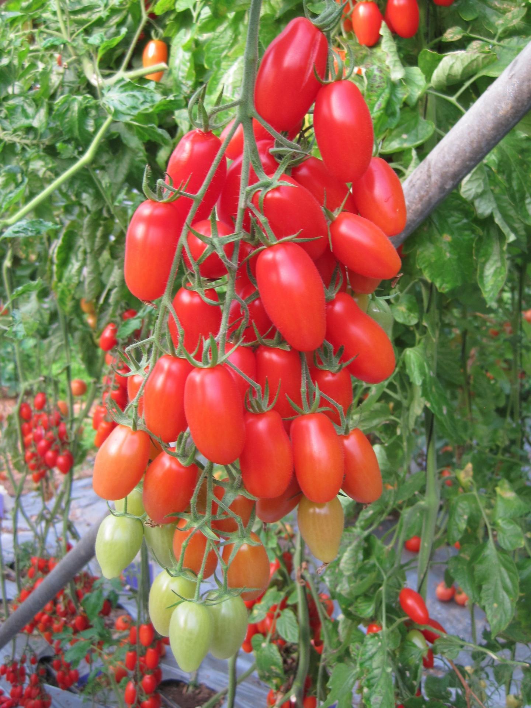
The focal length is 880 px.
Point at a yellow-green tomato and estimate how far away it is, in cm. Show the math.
Pixel: (190, 634)
Opposite edges: (188, 671), (193, 603)
Size in the image = sqrt((193 - 188)^2 + (671 - 603)^2) = 68 px
Physical size ≈ 2.9 cm
Depth = focal length * physical size / size in the image = 880 * 2.9 / 68 = 37.5 cm
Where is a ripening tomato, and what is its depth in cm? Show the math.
Pixel: (291, 73)
Opposite edges: (273, 126), (308, 20)
Size in the image = sqrt((308 - 273)^2 + (126 - 20)^2) = 112 px
Physical size ≈ 4.7 cm
Depth = focal length * physical size / size in the image = 880 * 4.7 / 112 = 36.9 cm
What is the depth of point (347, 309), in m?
0.389
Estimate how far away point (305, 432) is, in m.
0.370
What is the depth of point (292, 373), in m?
0.373
